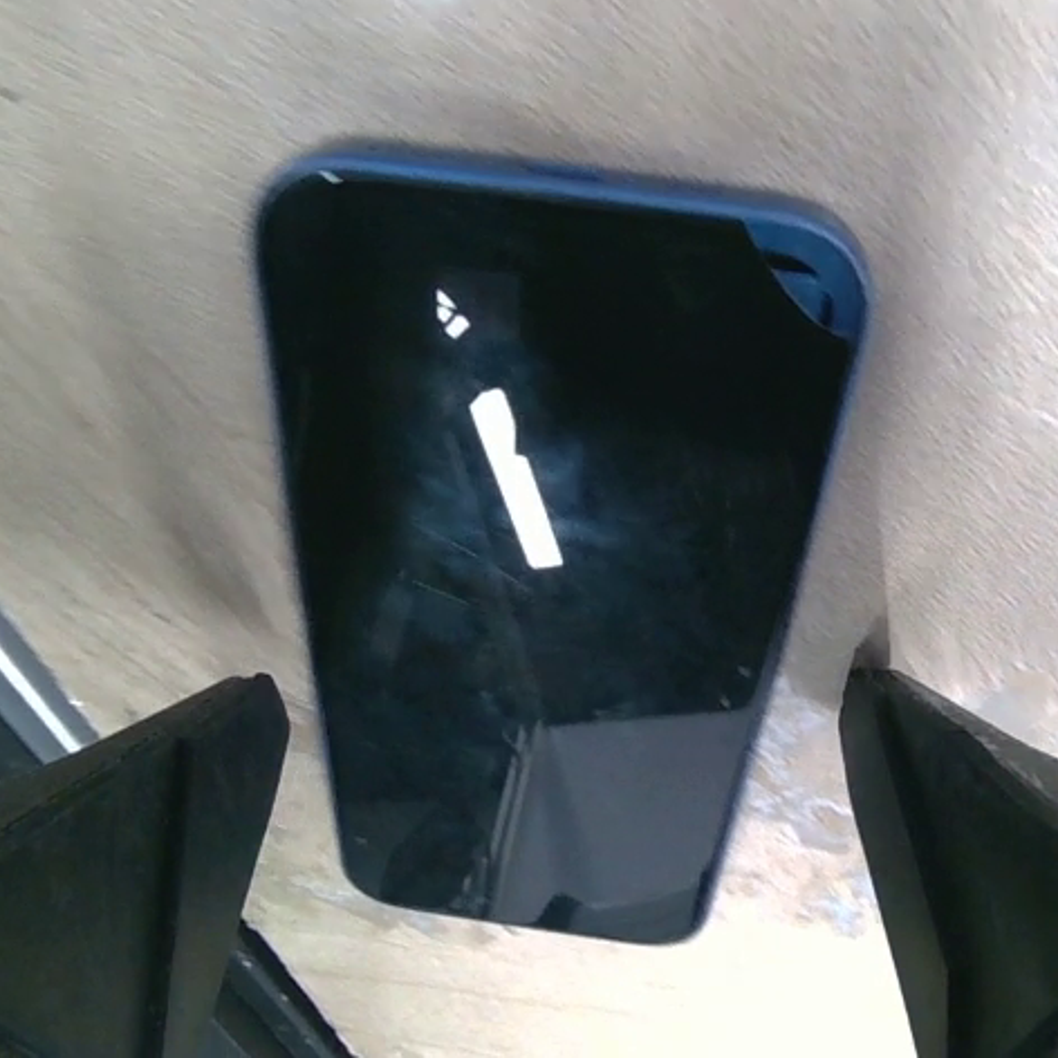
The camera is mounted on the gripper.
Does a 0.11 metres opening suffice to grasp the phone across its width?

yes

